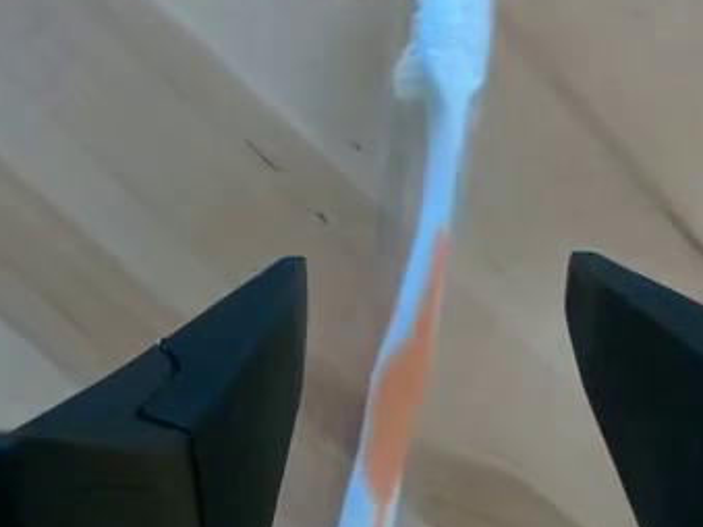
Distance from the claw tips to the wrapped brush at x=422, y=223 is estimated at 0.03 m.
